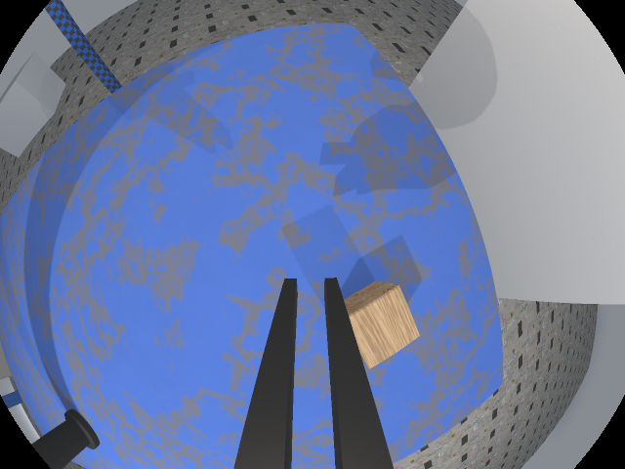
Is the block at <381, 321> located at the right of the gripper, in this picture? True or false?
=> True
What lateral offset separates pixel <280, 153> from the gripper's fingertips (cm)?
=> 3.2 centimeters to the left, more or less.
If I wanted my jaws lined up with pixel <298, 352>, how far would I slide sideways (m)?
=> It's 0.013 meters to the left.
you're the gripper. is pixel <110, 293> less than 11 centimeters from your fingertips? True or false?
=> False
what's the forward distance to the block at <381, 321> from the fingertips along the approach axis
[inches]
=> 0.6 inches forward.
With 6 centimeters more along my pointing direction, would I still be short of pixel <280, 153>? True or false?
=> True
